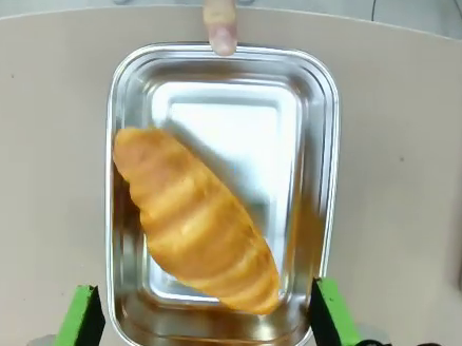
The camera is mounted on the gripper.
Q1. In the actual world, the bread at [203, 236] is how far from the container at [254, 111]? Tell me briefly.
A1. That's roughly 9.5 centimetres.

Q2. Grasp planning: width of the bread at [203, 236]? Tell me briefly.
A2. Maybe 5.6 centimetres.

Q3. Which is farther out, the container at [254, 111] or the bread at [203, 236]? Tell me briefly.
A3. I think the container.

